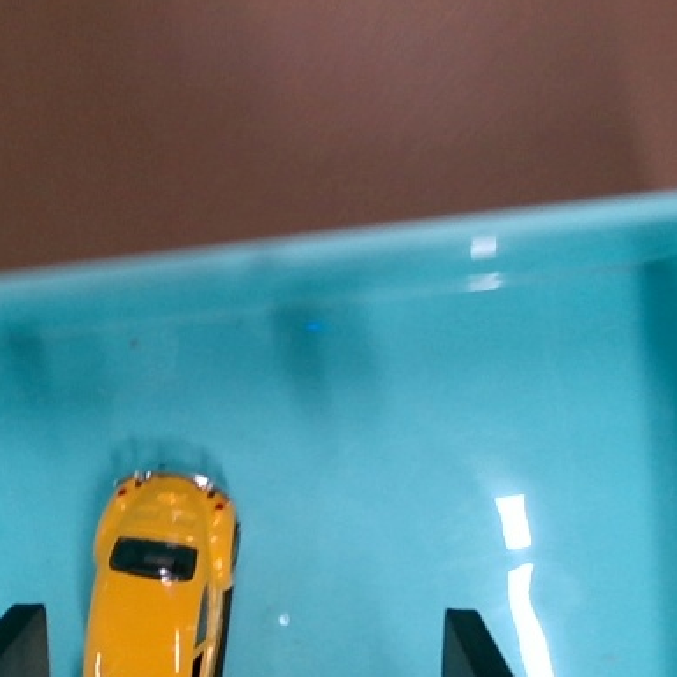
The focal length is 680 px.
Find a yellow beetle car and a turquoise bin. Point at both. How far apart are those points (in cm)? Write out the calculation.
Yellow beetle car: at (164, 549), depth ≈ 21.4 cm
Turquoise bin: at (567, 419), depth ≈ 23.2 cm
Offset across the image ≈ 14.0 cm
Depth offset = 23.2 - 21.4 = 1.8 cm
Total distance = √(offset across the image² + depth offset²) = √(14.0² + 1.8²) = 14.1 cm
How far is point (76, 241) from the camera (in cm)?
23.2
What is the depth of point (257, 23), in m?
0.224
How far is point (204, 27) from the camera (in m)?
0.224
